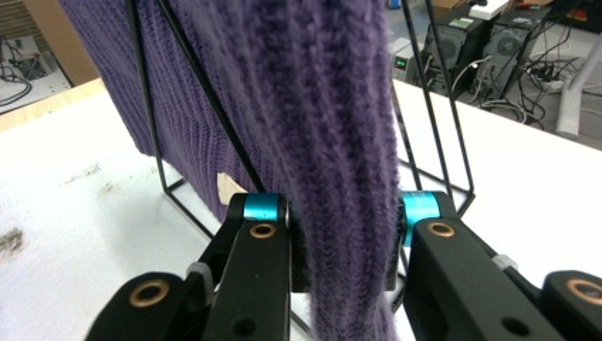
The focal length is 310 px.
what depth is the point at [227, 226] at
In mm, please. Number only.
84

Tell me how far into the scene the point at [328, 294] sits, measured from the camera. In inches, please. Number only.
3.4

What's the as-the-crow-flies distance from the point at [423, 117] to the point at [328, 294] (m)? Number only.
0.274

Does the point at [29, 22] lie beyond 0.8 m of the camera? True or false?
True

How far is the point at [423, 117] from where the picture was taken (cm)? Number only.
31.7

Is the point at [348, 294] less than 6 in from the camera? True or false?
True

